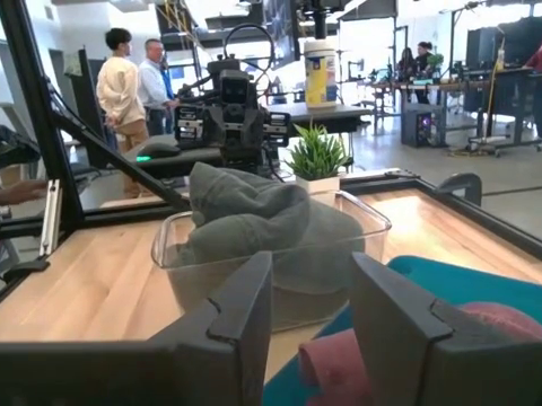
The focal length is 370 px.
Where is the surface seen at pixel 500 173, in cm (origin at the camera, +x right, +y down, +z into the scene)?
(229.5, -29.9, 358.2)

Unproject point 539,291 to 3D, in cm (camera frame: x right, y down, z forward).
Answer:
(22.8, 7.5, 30.2)

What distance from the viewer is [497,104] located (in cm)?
443.3

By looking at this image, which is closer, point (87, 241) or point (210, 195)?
point (210, 195)

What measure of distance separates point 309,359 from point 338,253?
16.2 cm

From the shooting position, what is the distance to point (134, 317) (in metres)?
0.435

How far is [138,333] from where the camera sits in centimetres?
40.4

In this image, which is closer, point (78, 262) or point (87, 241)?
point (78, 262)

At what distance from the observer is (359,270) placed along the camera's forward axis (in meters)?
0.094

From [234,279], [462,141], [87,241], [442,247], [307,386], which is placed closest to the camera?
[234,279]

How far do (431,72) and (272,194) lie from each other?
493.3 cm

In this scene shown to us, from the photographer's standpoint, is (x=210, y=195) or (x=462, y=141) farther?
(x=462, y=141)

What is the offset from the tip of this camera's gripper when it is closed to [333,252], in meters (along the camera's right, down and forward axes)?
(0.051, 0.031, 0.261)

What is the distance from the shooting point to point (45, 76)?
0.655 meters

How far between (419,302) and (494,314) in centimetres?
25.5

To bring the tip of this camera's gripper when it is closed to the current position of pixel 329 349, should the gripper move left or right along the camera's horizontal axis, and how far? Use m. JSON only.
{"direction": "right", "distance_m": 0.024}

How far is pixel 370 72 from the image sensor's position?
475.1cm

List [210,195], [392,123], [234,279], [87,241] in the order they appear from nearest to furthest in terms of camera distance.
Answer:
[234,279] → [210,195] → [87,241] → [392,123]

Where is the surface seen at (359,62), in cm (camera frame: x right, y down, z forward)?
(114.8, -181.8, 470.2)

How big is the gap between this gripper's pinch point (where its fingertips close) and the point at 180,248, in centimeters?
28.0

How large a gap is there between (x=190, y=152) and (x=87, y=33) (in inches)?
158.95

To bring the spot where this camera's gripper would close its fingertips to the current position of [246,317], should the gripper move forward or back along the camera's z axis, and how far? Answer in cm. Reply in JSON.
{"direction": "back", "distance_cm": 4.3}

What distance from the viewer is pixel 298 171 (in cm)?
69.5

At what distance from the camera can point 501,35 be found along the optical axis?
406.5 centimetres

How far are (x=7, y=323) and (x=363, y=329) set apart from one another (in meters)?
0.514

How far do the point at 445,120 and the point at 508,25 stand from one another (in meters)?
1.218

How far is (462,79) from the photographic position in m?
4.362
